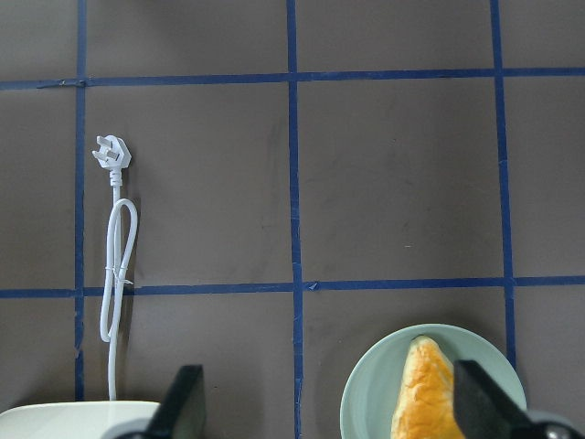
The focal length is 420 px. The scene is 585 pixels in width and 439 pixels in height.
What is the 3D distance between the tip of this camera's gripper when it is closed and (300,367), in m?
0.33

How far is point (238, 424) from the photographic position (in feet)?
1.55

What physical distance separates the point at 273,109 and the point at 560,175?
0.34 m

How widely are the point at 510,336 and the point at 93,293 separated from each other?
0.47m

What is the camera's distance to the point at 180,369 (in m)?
0.47

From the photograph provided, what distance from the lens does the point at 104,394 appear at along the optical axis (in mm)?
470

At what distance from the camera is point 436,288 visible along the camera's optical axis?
0.48 m

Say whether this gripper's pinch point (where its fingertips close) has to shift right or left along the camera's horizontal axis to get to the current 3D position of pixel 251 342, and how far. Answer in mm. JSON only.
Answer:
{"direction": "left", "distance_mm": 59}

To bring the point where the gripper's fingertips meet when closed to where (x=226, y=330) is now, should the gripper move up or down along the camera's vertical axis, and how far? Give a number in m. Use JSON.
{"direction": "down", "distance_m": 0.065}

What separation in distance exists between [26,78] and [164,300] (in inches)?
11.94

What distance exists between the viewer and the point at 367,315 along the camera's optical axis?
47.8 centimetres

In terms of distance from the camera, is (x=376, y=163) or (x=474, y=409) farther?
(x=376, y=163)

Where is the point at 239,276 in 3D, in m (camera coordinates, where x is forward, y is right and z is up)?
(0.479, -0.061, -0.063)

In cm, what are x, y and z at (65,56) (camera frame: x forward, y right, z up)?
(49.1, -26.5, 19.1)

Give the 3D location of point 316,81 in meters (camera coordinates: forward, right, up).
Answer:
(0.490, 0.027, 0.161)

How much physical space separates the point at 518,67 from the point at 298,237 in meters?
0.32

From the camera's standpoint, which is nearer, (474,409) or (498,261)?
(474,409)

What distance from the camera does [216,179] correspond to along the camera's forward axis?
1.589ft

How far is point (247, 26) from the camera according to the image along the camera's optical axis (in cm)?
49.4

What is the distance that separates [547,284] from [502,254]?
0.06 metres

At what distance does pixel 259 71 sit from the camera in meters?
0.49

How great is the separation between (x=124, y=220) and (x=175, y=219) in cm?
5.7

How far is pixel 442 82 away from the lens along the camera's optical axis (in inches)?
19.31

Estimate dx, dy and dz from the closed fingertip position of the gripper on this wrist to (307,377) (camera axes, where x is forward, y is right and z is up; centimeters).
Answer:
(31.4, 0.3, -11.7)
